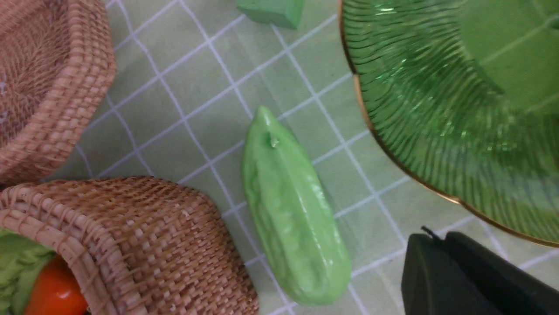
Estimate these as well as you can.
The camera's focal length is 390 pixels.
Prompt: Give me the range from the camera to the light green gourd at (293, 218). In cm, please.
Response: Depth: 24.9 cm.

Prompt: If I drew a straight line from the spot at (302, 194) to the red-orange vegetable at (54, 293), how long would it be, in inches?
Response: About 7.2 in, straight-line.

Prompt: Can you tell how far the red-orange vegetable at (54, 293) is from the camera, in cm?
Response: 26.9 cm from the camera.

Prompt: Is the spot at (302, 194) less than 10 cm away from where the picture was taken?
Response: Nope.

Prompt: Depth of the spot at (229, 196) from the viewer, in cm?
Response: It's 29.6 cm away.

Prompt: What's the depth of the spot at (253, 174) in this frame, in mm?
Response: The spot at (253, 174) sits about 257 mm away.

